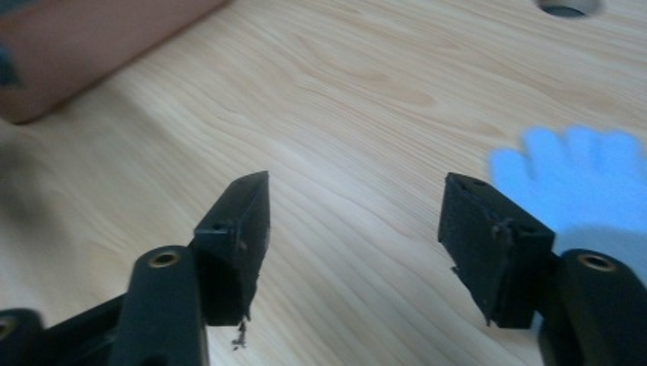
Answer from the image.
**Question:** How do the spot at pixel (37,34) and the blue glove near (580,179) compare, which is closer to the camera?
**Answer:** The blue glove near (580,179).

**Question:** Quick one: depth of the spot at pixel (363,275)?
**Answer:** Approximately 17.2 centimetres.

**Question:** Please estimate how far the blue glove near (580,179) lies from the spot at pixel (360,232).
**Answer:** Approximately 12.1 centimetres.

**Question:** Estimate the extra distance from the camera to the spot at pixel (286,23) compared with the spot at pixel (284,197).
**Answer:** Approximately 10.5 centimetres.

**Question:** How far back from the lens is the spot at pixel (493,141)?
**Answer:** Approximately 20.8 centimetres.

**Question:** I want to know how far the spot at pixel (147,142) is from the camera.
**Answer:** Approximately 24.4 centimetres.

